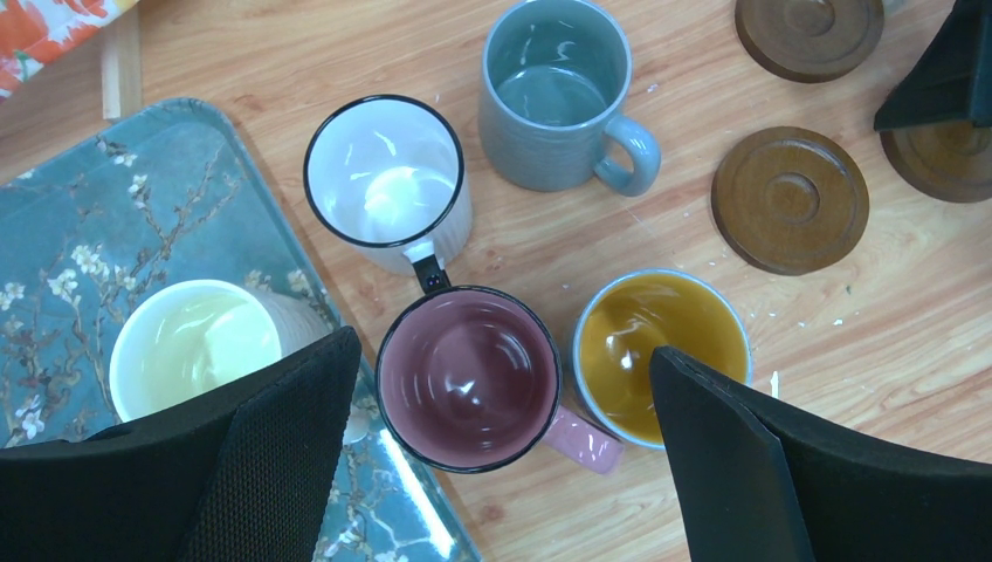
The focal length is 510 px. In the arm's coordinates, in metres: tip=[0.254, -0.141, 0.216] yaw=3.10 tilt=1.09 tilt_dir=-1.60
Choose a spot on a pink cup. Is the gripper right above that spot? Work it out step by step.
Pink cup: pixel (469, 362)
Going straight down, the gripper lands at: (510, 376)
Error right in the picture ≈ -0.028 m
Error up in the picture ≈ 0.009 m
Picture right, in the arm's axes = (cos(yaw), sin(yaw)) = (cos(3.10), sin(3.10)) = (-0.999, 0.042)
Picture up, in the arm's axes = (-sin(yaw), cos(yaw)) = (-0.042, -0.999)
Move = error right × picture right + error up × picture up = -0.028 × (-0.999, 0.042) + 0.009 × (-0.042, -0.999) = (0.028, -0.010) m
Goal = tip + move = (0.254, -0.141) + (0.028, -0.010) = (0.282, -0.151) m
Length of the move = √(0.028² + (-0.010)²) = 0.030 m
Lined up (within 0.02 m)? 0.030 ≥ 0.02, so no
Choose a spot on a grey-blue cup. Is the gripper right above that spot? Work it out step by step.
Grey-blue cup: pixel (556, 53)
Going straight down, the gripper lands at: (510, 376)
Error right in the picture ≈ 0.028 m
Error up in the picture ≈ 0.225 m
Picture right, in the arm's axes = (cos(yaw), sin(yaw)) = (cos(3.10), sin(3.10)) = (-0.999, 0.042)
Picture up, in the arm's axes = (-sin(yaw), cos(yaw)) = (-0.042, -0.999)
Move = error right × picture right + error up × picture up = 0.028 × (-0.999, 0.042) + 0.225 × (-0.042, -0.999) = (-0.037, -0.224) m
Goal = tip + move = (0.254, -0.141) + (-0.037, -0.224) = (0.217, -0.365) m
Length of the move = √((-0.037)² + (-0.224)²) = 0.227 m
Lined up (within 0.02 m)? 0.227 ≥ 0.02, so no
